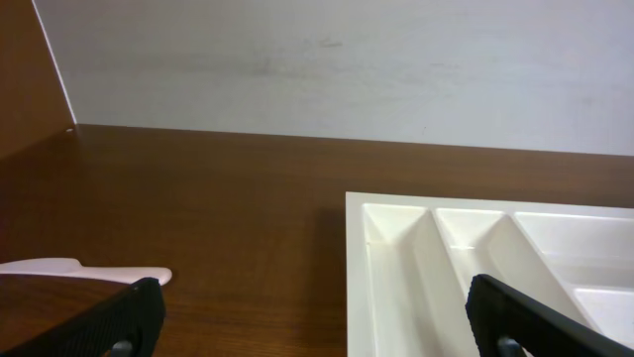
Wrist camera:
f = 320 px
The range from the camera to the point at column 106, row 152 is 54.8 cm.
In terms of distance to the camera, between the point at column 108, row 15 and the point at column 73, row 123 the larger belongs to the point at column 73, row 123.
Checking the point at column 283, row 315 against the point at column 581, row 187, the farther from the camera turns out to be the point at column 581, row 187.
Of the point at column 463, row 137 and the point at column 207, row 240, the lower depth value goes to the point at column 207, row 240.
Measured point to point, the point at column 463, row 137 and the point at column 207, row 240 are 48.5 cm apart.
